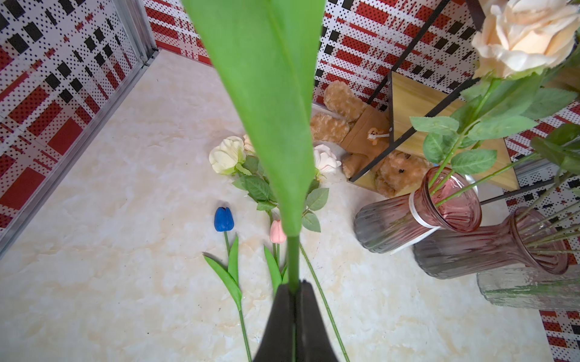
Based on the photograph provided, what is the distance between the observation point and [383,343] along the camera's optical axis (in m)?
0.400

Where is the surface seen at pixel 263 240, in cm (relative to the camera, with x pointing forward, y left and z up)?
(42.2, 6.2, -12.0)

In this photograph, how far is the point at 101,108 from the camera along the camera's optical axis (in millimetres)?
494

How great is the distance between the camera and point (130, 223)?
1.230ft

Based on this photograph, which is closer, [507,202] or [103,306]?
[103,306]

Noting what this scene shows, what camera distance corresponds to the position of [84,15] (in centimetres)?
40.2

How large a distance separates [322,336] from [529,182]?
0.976m

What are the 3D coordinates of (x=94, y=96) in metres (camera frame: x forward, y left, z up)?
(0.469, 0.459, 0.177)

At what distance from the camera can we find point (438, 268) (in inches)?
17.47

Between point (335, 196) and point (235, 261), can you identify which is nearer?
point (235, 261)

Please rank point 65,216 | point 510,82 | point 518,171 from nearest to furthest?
point 510,82, point 65,216, point 518,171

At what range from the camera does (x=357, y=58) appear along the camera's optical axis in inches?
20.47

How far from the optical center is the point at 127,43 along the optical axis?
1.715 ft

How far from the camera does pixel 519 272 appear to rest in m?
0.438

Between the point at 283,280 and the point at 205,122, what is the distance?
38.2 centimetres

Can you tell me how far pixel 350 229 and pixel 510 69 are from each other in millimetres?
372

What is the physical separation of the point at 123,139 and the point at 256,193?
305 millimetres
